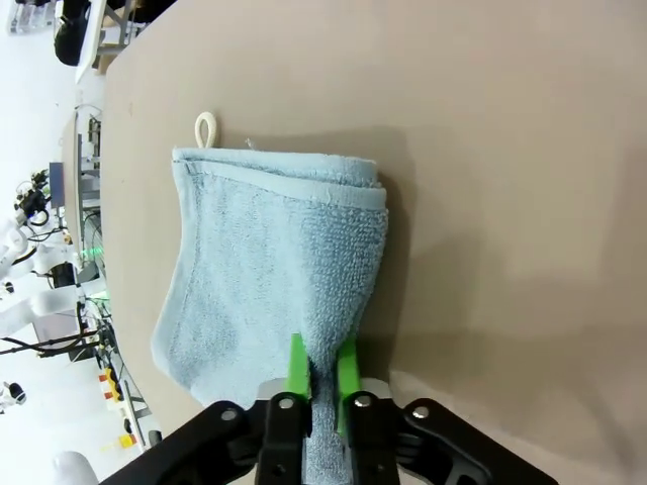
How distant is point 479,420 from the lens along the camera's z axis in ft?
0.392

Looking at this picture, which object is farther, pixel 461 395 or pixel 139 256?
pixel 139 256

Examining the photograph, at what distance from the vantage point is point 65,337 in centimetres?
176.9

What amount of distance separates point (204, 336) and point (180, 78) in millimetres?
213

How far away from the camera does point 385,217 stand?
128mm

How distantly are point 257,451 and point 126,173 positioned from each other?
450 millimetres

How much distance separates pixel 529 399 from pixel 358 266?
0.256 ft

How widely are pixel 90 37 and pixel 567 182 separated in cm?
121.7

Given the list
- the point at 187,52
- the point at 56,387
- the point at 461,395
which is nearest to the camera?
the point at 461,395

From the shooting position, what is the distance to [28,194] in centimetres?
132.2

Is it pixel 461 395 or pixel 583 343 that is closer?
pixel 583 343

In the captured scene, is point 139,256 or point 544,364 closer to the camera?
point 544,364

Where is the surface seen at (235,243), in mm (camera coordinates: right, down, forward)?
(-48, -4, 189)

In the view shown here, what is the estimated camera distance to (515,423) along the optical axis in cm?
10.9

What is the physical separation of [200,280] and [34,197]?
176.7cm

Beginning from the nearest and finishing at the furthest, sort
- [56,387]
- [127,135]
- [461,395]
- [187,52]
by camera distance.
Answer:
[461,395] → [187,52] → [127,135] → [56,387]

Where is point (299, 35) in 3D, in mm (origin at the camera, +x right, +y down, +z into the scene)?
(-13, -107, 161)

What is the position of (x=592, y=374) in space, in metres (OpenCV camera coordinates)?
(0.083, 0.039, 0.088)

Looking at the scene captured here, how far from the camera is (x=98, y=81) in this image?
3.432 meters

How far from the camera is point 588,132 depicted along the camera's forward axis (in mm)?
82

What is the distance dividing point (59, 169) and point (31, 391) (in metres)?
2.895

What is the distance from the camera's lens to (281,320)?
0.553 feet

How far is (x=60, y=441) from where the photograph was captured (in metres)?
2.730
